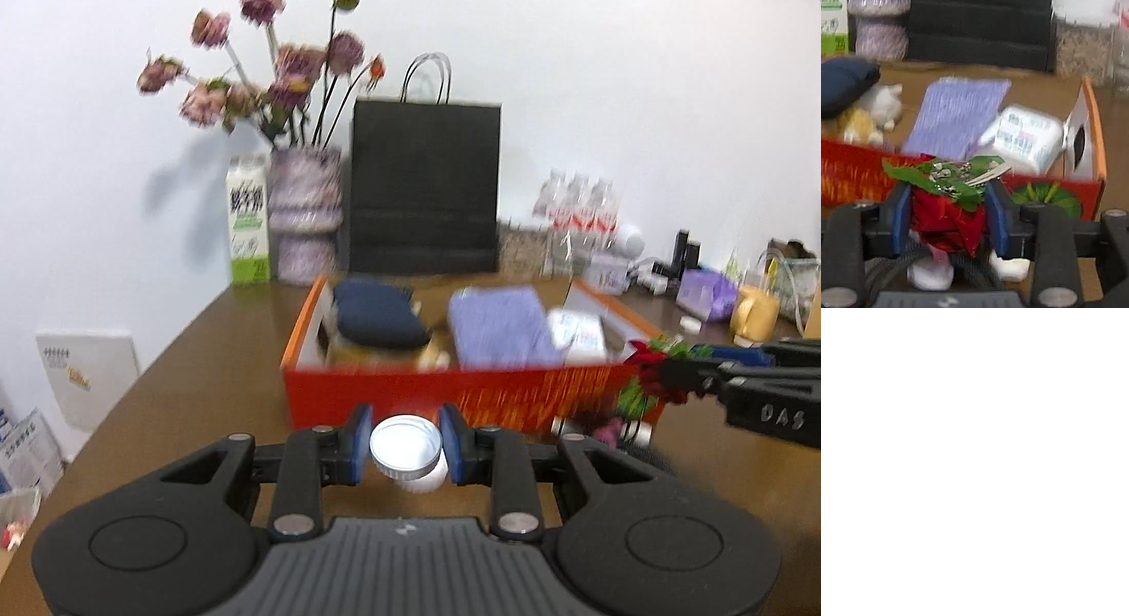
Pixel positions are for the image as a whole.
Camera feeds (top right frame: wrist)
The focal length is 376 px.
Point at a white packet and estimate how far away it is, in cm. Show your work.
Pixel: (1025, 135)
Edge pixels: (990, 124), (1058, 156)
Span in pixels = √((1058 - 990)² + (156 - 124)²) = 75 px
Actual span ≈ 6.9 cm
Distance from the camera = focal length × actual span / span in pixels = 376 × 6.9 / 75 = 34.6 cm
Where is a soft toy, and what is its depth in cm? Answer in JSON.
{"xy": [879, 108], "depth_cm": 43.7}
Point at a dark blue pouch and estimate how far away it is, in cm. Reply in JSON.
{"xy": [828, 88], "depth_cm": 34.9}
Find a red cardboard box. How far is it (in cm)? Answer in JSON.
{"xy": [859, 163], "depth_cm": 27.3}
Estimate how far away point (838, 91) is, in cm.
34.7
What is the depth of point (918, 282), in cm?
22.1
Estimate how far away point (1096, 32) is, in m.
0.61
